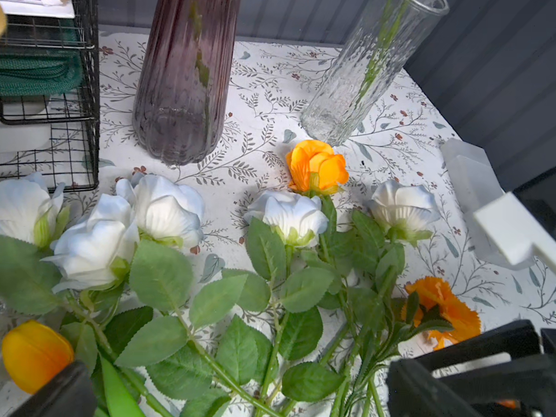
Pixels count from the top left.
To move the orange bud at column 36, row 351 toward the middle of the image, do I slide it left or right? right
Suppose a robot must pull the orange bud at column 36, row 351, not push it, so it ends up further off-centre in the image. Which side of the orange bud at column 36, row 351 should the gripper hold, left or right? left
